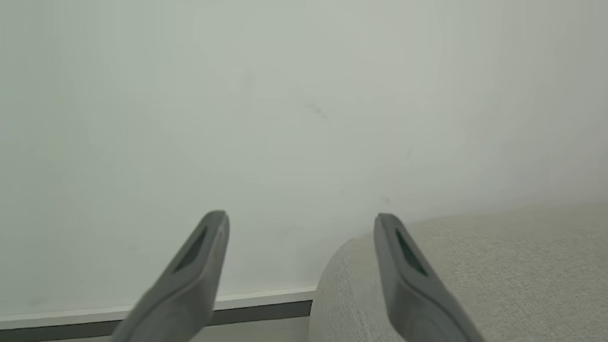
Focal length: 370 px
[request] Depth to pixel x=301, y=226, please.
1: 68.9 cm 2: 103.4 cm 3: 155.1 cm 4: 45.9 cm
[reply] 1: 68.9 cm
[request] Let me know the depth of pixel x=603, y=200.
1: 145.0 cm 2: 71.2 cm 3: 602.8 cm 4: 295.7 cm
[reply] 2: 71.2 cm
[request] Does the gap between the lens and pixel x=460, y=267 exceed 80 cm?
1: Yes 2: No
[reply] 2: No
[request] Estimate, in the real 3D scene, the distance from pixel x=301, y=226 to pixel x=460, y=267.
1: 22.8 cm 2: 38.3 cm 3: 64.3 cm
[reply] 2: 38.3 cm
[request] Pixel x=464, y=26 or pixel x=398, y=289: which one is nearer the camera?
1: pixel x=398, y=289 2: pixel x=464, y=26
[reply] 1: pixel x=398, y=289
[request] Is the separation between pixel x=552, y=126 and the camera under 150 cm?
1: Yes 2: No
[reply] 1: Yes
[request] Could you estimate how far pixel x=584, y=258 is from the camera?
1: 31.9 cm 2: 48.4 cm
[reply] 1: 31.9 cm
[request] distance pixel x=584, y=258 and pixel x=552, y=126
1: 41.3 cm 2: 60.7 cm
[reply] 1: 41.3 cm
